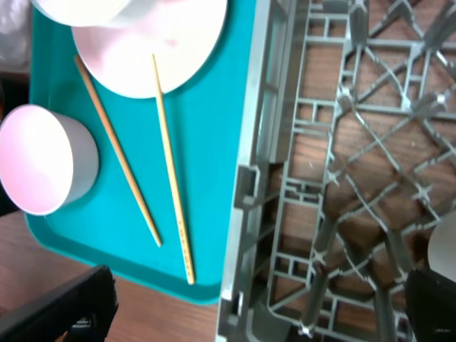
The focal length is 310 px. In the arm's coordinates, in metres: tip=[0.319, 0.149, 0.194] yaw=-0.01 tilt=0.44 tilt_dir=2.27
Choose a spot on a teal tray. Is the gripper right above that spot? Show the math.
Teal tray: pixel (95, 231)
Going straight down, the gripper lands at: (322, 190)
Offset right in the picture ≈ -0.273 m
Offset up in the picture ≈ -0.068 m
Picture right, in the arm's axes = (cos(yaw), sin(yaw)) = (cos(-0.01), sin(-0.01)) = (1.000, -0.010)
Picture up, in the arm's axes = (-sin(yaw), cos(yaw)) = (0.010, 1.000)
Move = offset right × picture right + offset up × picture up = -0.273 × (1.000, -0.010) + (-0.068) × (0.010, 1.000) = (-0.274, -0.065) m
New position = tip + move = (0.319, 0.149) + (-0.274, -0.065) = (0.045, 0.084) m
Distance to move = √((-0.274)² + (-0.065)²) = 0.282 m
Lined up (within 0.02 m)? 0.282 ≥ 0.02, so no
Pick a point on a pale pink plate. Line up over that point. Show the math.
Pale pink plate: pixel (175, 32)
Going straight down, the gripper lands at: (322, 190)
Offset right in the picture ≈ -0.153 m
Offset up in the picture ≈ 0.152 m
Picture right, in the arm's axes = (cos(yaw), sin(yaw)) = (cos(-0.01), sin(-0.01)) = (1.000, -0.010)
Picture up, in the arm's axes = (-sin(yaw), cos(yaw)) = (0.010, 1.000)
Move = offset right × picture right + offset up × picture up = -0.153 × (1.000, -0.010) + 0.152 × (0.010, 1.000) = (-0.151, 0.154) m
New position = tip + move = (0.319, 0.149) + (-0.151, 0.154) = (0.168, 0.303) m
Distance to move = √((-0.151)² + 0.154²) = 0.216 m
Lined up already (within 0.02 m)? 0.216 ≥ 0.02, so no
